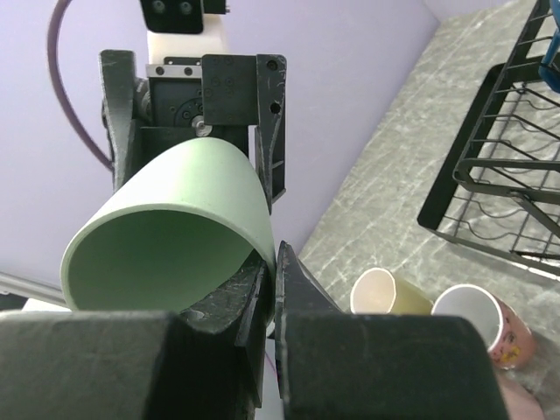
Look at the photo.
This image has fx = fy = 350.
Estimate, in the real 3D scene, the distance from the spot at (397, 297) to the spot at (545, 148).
Just about 29.4 centimeters.
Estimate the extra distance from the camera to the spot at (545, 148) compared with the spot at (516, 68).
18.7 centimeters behind.
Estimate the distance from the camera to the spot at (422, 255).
Roughly 58.2 centimeters from the viewpoint.
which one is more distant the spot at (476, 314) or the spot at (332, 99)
Farther: the spot at (332, 99)
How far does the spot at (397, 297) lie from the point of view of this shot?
It's about 45.0 centimeters away.
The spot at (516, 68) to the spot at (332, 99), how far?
Roughly 57.3 centimeters in a straight line.
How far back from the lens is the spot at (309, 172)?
The depth is 86.9 centimeters.
